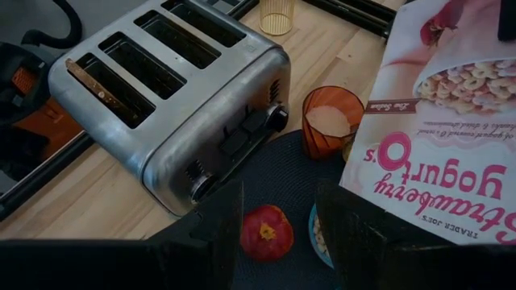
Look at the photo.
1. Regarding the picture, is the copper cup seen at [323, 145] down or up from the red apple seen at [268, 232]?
up
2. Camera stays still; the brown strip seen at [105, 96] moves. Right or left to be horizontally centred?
right
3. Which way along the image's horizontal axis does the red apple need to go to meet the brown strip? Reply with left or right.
left
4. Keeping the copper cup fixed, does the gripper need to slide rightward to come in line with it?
Yes
